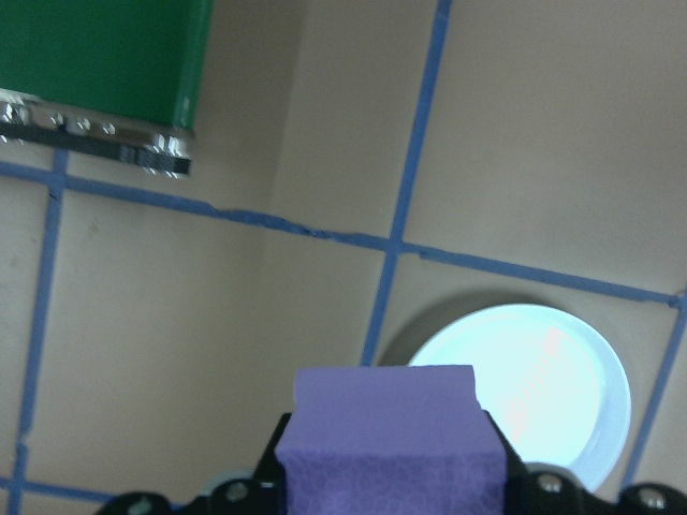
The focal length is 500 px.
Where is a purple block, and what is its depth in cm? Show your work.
Pixel: (399, 440)
Edges: (280, 440), (498, 440)
Size in pixels = 498 − 280 = 218 px
Actual size ≈ 5.7 cm
Distance from the camera = focal length × actual size / size in pixels = 500 × 5.7 / 218 = 13.1 cm
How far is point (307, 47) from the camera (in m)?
0.338
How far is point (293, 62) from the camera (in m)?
0.340
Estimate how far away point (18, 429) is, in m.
0.372
